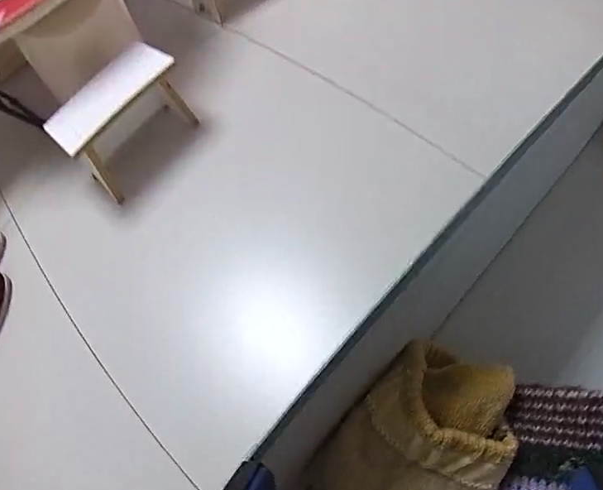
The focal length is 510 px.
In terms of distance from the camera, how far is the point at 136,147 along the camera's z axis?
113.7 centimetres

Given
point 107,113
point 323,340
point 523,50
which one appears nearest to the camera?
point 323,340

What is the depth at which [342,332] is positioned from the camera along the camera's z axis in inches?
31.85

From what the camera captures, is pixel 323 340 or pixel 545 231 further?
pixel 323 340

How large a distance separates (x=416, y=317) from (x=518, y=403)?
4.8 centimetres

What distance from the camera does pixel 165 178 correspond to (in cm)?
106.3

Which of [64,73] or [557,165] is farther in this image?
[64,73]

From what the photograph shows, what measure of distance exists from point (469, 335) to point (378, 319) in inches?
4.10

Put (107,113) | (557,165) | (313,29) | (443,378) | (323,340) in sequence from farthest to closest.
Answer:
(313,29) > (107,113) > (323,340) > (557,165) > (443,378)

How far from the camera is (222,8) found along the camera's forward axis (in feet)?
4.418

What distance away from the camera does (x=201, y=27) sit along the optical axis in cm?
132.9

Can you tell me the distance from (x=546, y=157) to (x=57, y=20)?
1.103m

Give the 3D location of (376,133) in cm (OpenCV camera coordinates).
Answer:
(14.1, -22.3, 99.2)

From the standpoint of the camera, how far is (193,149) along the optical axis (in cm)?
108.4

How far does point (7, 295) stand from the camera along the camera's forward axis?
1.044 m

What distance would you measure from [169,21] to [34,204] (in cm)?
65.0

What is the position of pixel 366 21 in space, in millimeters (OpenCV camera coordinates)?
(133, -563, 1182)

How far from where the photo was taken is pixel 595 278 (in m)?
0.211

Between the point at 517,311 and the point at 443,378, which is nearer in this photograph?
the point at 443,378

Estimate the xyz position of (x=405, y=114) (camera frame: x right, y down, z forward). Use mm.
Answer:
(200, -269, 1001)

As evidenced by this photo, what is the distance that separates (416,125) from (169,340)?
619 millimetres

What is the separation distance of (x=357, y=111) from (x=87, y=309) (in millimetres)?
672

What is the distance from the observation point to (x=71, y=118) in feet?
3.171
